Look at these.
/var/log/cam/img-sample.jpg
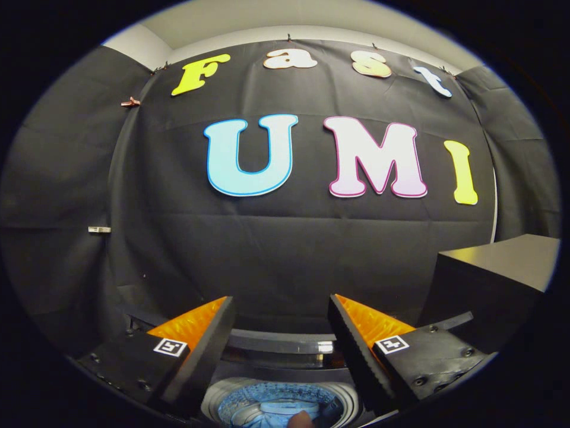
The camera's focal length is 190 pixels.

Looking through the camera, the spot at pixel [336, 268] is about 23 in away.
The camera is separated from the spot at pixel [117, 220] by 25 in.
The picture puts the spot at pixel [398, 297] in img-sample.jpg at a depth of 22 in.
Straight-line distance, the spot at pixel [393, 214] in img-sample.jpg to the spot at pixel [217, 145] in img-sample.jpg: 26 in.
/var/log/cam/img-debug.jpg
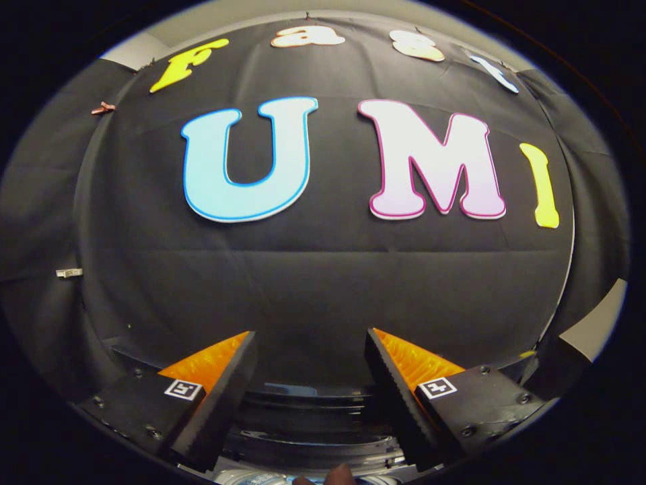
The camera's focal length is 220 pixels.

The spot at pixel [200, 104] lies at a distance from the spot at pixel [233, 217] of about 16 in.
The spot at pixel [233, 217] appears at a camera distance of 17 in.
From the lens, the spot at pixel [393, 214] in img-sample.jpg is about 22 in away.
